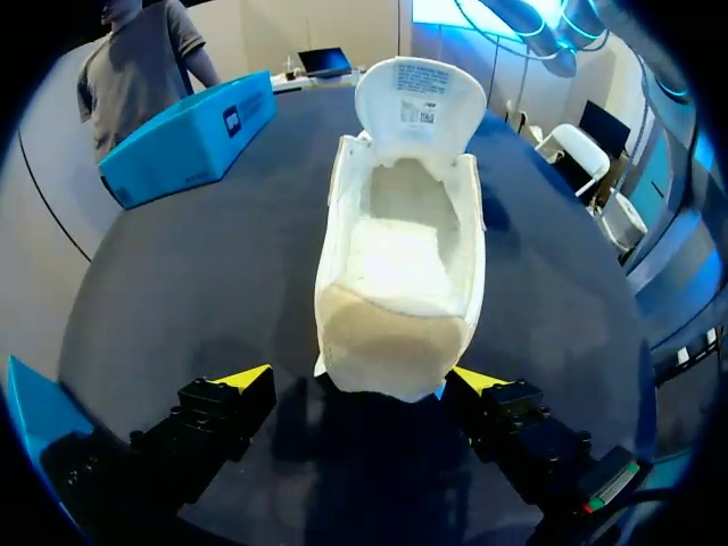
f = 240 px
Seen from the camera, of pixel (265, 424) and pixel (237, 296) the further one is pixel (237, 296).
Going straight from pixel (236, 329) to pixel (479, 172) covers 37.6 cm.
Pixel (374, 115) lies at roughly 13.2 cm from the camera.
